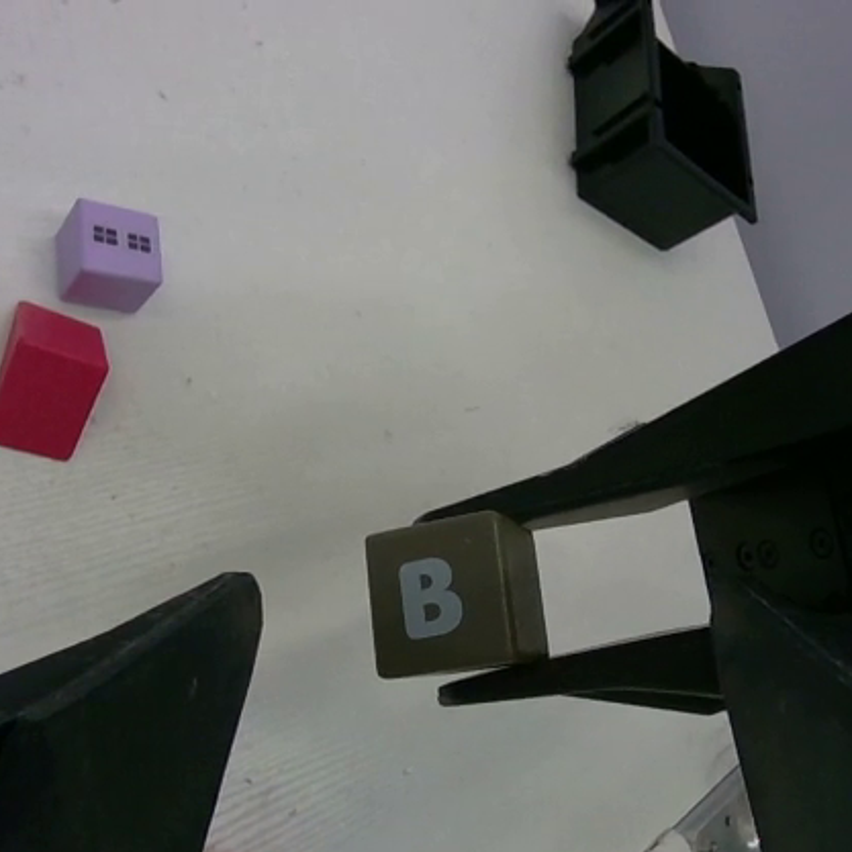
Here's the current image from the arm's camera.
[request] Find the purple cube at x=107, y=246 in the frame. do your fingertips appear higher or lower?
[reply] Lower.
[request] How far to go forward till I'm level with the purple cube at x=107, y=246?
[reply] 7.4 in.
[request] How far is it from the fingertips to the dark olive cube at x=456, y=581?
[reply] 0.4 in.
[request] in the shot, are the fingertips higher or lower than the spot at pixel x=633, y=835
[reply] Higher.
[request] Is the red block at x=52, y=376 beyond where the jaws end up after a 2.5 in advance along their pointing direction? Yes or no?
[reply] Yes.
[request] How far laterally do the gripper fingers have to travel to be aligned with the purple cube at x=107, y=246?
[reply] 5.7 in left.
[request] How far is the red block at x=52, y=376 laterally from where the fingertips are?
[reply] 6.1 in left.
